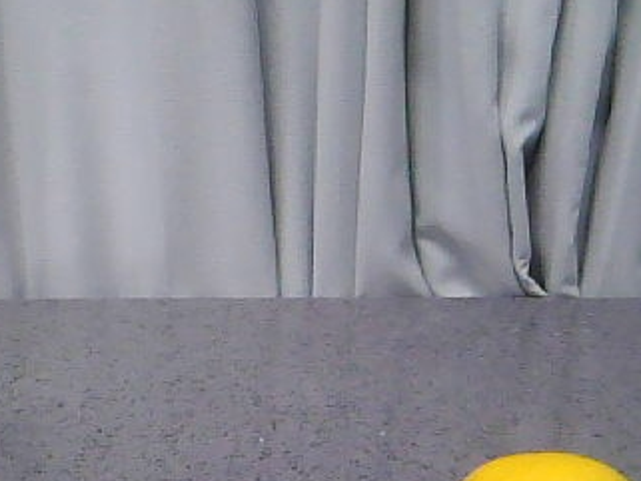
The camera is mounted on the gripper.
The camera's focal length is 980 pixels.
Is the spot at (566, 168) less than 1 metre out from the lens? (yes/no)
Yes

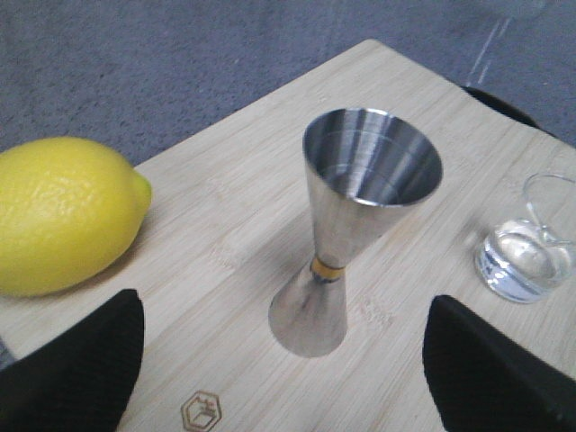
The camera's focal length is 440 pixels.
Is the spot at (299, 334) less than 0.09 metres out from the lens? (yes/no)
No

